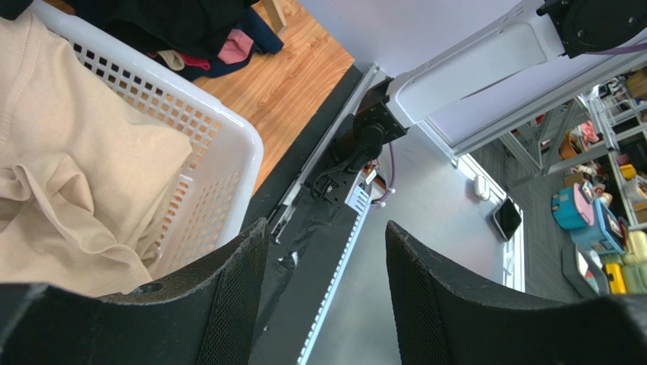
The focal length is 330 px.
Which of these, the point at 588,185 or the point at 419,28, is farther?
the point at 588,185

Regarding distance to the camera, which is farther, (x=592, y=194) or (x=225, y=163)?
(x=592, y=194)

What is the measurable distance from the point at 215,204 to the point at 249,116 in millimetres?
200

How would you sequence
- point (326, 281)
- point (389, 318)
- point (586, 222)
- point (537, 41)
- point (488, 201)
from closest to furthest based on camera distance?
point (537, 41)
point (326, 281)
point (389, 318)
point (488, 201)
point (586, 222)

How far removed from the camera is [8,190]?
8.66 inches

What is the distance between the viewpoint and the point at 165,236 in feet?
1.162

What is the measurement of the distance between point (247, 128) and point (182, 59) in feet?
0.564

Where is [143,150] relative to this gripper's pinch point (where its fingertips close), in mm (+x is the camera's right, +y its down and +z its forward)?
(-159, -49, 131)

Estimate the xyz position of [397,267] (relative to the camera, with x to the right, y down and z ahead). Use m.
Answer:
(0.025, 0.030, 0.120)

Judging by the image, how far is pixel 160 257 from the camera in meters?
0.341

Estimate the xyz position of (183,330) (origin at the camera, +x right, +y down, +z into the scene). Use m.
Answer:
(-0.028, 0.028, 0.062)

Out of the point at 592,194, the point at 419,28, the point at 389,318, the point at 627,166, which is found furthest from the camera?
the point at 627,166

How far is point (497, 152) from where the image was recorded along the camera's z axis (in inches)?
120.62

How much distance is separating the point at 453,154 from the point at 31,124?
30.82 inches

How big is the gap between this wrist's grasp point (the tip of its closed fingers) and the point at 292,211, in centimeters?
32.4

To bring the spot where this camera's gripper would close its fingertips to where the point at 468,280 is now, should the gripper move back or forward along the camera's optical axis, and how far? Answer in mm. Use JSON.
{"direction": "back", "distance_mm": 67}

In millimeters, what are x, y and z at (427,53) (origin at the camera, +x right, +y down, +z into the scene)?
(216, -287, 711)

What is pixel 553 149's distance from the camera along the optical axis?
2802 millimetres

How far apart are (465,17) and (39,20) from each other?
652 millimetres

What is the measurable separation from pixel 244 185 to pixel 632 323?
0.309 m

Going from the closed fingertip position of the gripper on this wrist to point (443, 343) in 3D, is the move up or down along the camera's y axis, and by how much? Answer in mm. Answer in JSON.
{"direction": "down", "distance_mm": 17}

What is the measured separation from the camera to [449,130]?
80.9 centimetres

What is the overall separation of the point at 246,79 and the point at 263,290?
32.3 cm

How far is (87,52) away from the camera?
0.298 meters

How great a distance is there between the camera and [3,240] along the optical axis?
21.6cm

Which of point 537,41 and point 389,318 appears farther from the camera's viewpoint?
point 389,318

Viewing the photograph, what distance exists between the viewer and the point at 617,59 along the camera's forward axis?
577 mm
